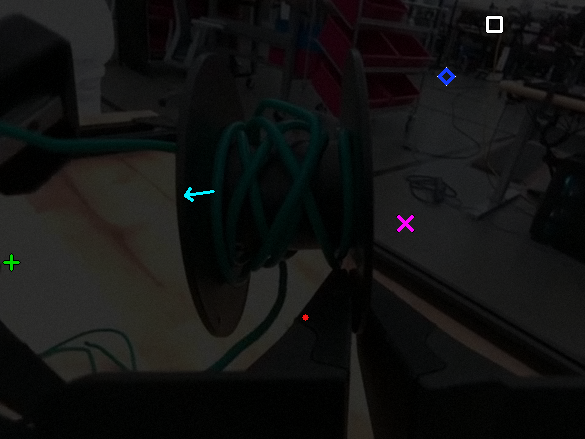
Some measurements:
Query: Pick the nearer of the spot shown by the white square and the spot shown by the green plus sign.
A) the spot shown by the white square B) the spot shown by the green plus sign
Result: B
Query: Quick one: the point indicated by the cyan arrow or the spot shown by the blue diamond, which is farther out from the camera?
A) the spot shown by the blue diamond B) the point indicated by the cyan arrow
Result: A
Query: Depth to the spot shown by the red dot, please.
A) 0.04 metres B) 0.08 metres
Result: B
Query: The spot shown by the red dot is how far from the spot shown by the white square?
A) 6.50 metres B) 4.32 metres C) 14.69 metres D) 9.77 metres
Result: A
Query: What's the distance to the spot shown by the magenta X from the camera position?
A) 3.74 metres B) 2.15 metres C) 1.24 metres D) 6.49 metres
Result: B
